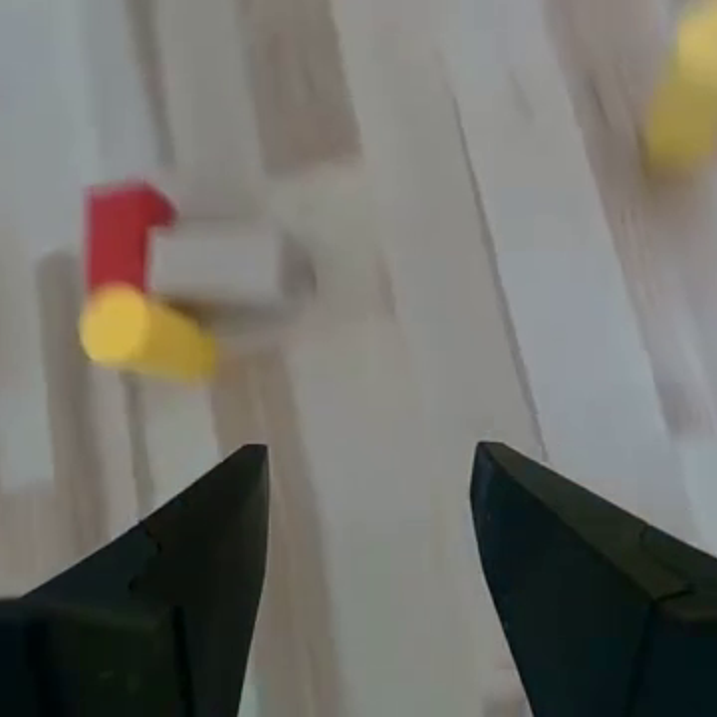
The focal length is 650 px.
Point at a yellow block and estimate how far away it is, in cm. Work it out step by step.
Pixel: (140, 337)
Endpoints: (138, 371), (161, 303)
Apparent size = √((161 - 138)² + (371 - 303)²) = 72 px
True size ≈ 2.7 cm
Depth = focal length × true size / apparent size = 650 × 2.7 / 72 = 24.4 cm
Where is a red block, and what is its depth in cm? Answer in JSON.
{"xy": [128, 208], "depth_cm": 28.3}
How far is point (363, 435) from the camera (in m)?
0.27
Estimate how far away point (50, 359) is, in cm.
32.0
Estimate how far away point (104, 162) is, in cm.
32.9
